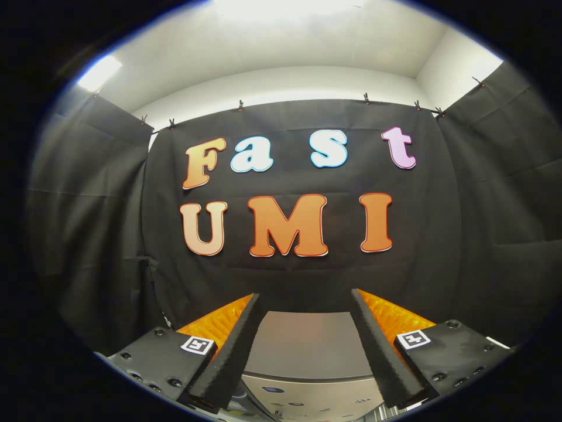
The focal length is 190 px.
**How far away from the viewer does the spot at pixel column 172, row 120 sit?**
The spot at pixel column 172, row 120 sits about 1279mm away.

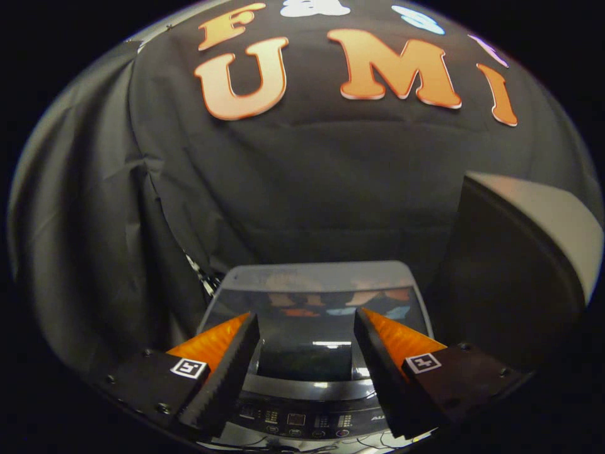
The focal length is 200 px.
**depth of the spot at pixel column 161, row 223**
I'd estimate 623mm.

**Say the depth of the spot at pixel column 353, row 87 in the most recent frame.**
The spot at pixel column 353, row 87 in the most recent frame sits about 418mm away.

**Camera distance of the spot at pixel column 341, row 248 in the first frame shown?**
Its depth is about 843mm.

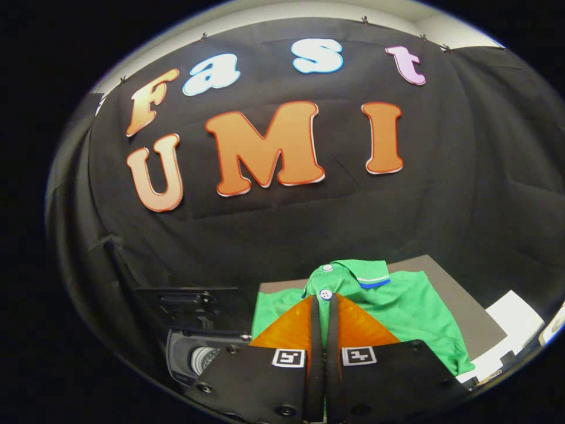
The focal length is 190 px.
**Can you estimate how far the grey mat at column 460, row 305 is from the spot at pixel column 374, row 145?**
621mm

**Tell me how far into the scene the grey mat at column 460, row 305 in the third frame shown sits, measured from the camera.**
Estimated at 181mm.

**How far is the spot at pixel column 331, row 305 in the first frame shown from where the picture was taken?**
Looks like 814mm.

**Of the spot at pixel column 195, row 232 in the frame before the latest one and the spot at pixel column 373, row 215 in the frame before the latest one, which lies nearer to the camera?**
The spot at pixel column 373, row 215 in the frame before the latest one, it seems.

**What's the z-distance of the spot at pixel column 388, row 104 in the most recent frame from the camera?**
It's roughly 516mm from the lens.

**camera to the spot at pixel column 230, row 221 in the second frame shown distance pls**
776mm or so.

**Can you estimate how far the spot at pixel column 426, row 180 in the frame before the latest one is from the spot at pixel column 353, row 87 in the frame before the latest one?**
About 392mm.

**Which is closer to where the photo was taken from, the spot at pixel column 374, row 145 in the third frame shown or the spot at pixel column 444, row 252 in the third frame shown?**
Closer: the spot at pixel column 374, row 145 in the third frame shown

